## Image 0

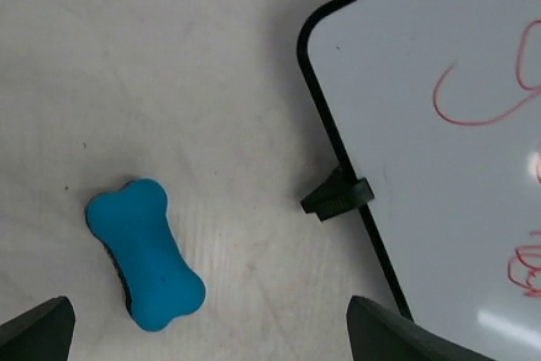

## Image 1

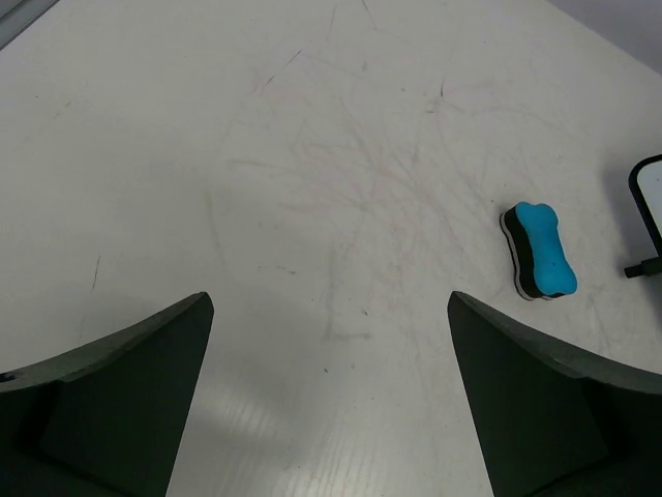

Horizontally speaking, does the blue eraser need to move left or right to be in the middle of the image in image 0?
Right.

